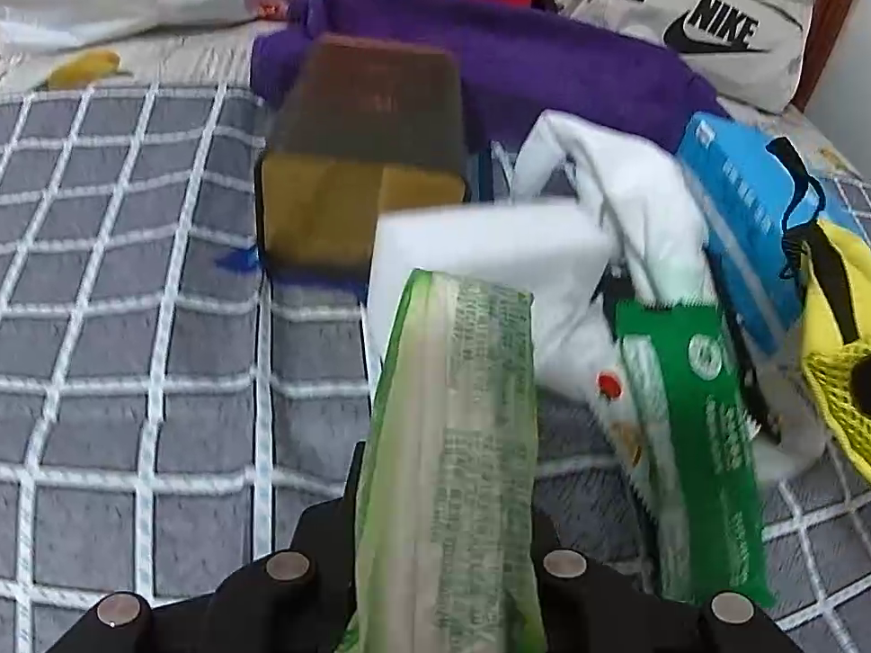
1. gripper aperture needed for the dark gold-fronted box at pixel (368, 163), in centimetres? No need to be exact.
Looks like 7 cm.
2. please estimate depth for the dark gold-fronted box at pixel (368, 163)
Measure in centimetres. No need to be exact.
It's 19 cm away.
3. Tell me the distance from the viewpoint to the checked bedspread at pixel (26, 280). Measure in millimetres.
The camera is 201 mm from the checked bedspread at pixel (26, 280).
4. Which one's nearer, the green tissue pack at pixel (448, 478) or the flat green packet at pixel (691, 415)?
Should be the green tissue pack.
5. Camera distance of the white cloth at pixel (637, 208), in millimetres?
Its depth is about 218 mm.
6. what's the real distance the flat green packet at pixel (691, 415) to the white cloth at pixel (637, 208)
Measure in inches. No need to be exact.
My estimate is 4 in.
